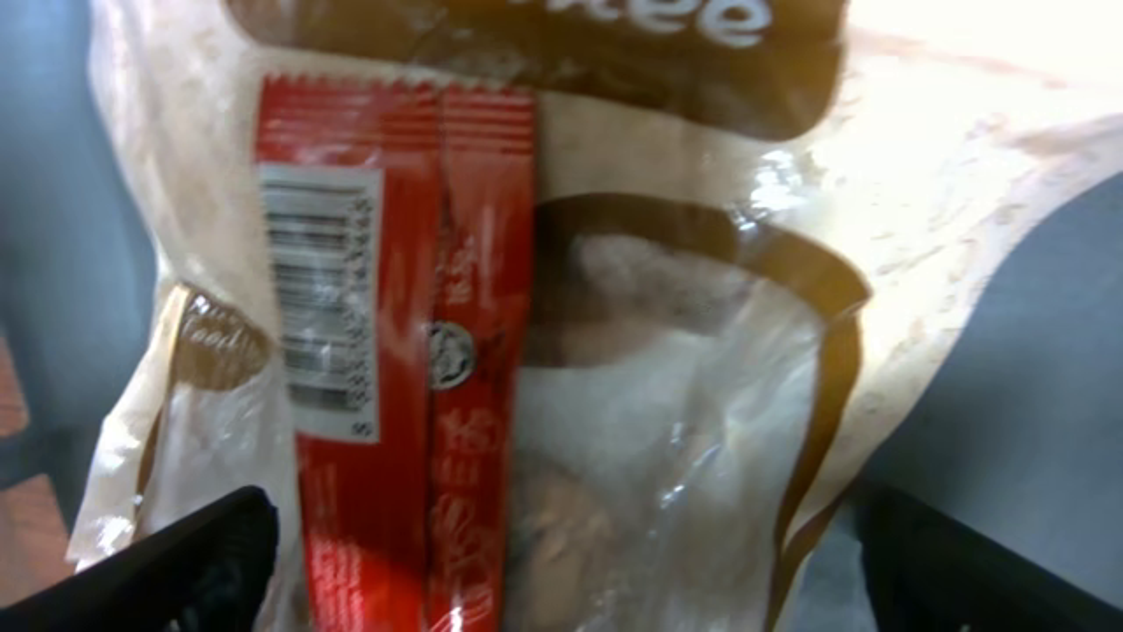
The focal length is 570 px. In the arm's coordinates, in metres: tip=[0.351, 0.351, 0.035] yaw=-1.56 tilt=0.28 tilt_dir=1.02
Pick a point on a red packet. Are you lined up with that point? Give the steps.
Red packet: at (485, 116)
Going straight down, the gripper lands at: (558, 519)
Error right in the image ≈ -0.007 m
Error up in the image ≈ 0.063 m
Image right, in the arm's axes = (cos(yaw), sin(yaw)) = (cos(-1.56), sin(-1.56)) = (0.011, -1.000)
Image up, in the arm's axes = (-sin(yaw), cos(yaw)) = (1.000, 0.011)
Move = error right · image right + error up · image up = -0.007 · (0.011, -1.000) + 0.063 · (1.000, 0.011) = (0.063, 0.008) m
New position = tip + move = (0.351, 0.351) + (0.063, 0.008) = (0.414, 0.359) m
Length of the move = √(0.063² + 0.008²) = 0.064 m
Lined up (within 0.02 m)? 0.064 ≥ 0.02, so no
